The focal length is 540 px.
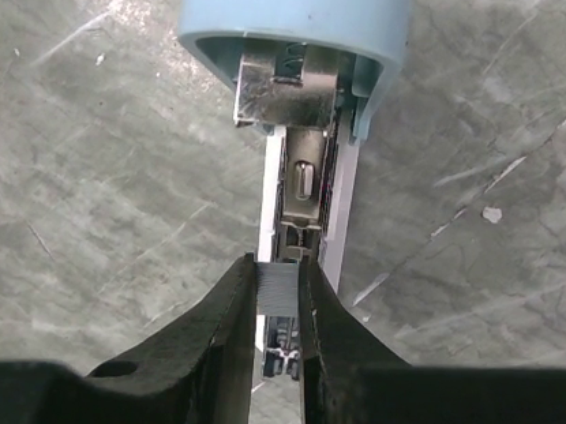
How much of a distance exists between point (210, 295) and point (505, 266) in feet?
0.400

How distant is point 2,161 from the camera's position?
7.87 inches

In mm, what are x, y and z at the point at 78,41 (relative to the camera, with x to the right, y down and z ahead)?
(-68, -56, 178)

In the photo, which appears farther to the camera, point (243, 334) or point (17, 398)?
point (243, 334)

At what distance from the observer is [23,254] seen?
0.707 ft

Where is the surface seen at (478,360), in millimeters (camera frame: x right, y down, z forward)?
(76, 58, 207)

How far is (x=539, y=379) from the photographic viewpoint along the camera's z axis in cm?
3.3

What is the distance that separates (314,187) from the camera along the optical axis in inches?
5.96

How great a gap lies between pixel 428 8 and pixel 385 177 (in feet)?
0.182

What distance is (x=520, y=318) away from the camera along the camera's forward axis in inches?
7.78

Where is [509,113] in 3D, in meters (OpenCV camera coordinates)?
(0.072, -0.031, 0.169)

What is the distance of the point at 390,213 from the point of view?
0.188 meters

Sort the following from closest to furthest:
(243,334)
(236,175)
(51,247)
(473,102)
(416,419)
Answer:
(416,419)
(243,334)
(473,102)
(236,175)
(51,247)

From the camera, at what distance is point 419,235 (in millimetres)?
190

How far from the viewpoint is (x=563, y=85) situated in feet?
0.535

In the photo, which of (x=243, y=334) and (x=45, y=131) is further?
(x=45, y=131)

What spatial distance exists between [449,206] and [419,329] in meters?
0.052

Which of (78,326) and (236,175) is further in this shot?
(78,326)

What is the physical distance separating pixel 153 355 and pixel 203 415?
0.061 ft

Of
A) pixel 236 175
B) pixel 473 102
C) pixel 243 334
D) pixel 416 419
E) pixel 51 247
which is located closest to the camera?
pixel 416 419

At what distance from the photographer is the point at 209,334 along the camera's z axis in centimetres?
9.1

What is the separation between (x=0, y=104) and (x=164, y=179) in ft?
0.207

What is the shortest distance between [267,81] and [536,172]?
13.5 cm
